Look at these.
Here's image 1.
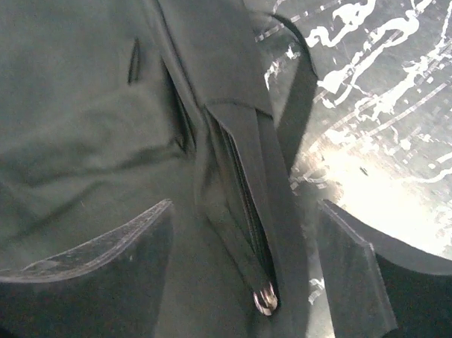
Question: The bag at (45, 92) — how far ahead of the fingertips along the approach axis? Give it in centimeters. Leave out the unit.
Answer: 10.1

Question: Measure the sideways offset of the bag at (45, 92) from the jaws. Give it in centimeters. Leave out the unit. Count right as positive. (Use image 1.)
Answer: -13.9

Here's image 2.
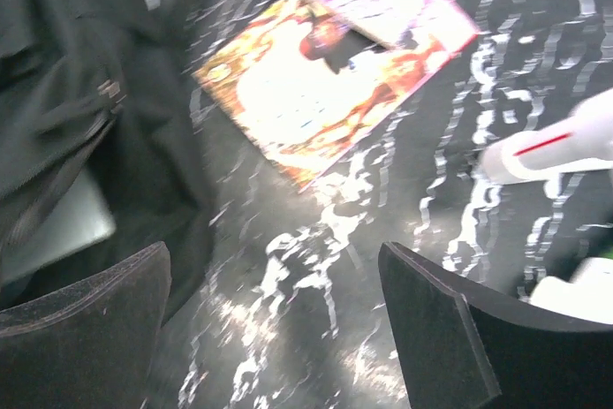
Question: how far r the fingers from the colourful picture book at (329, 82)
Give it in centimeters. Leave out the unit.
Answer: 20.3

